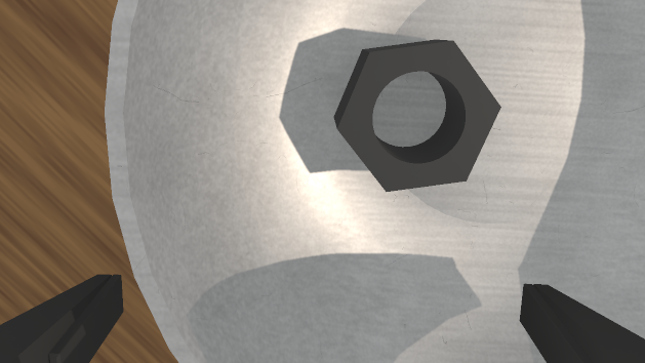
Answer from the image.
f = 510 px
Input: What planar nudge makes the fingers point straight at the bowl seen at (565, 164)?
Output: right: 65 millimeters, up: 29 millimeters
Input: Does the nut lie on the left-hand or right-hand side of the gripper?
Output: right
Input: How much do I need to move up or down, in my own frame, to center the gripper on the nut?
Output: up: 41 millimeters
